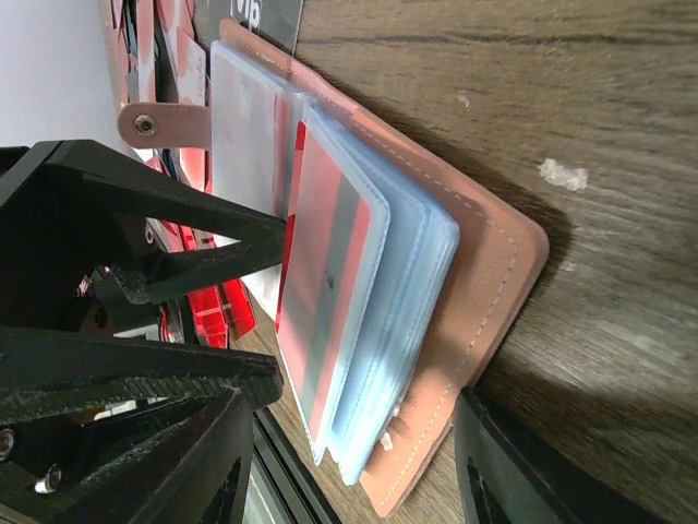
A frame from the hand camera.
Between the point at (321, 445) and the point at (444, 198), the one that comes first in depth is the point at (444, 198).
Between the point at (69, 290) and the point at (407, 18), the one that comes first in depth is the point at (407, 18).
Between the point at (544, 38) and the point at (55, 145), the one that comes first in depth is the point at (544, 38).
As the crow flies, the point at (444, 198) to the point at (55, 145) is 128 millimeters.
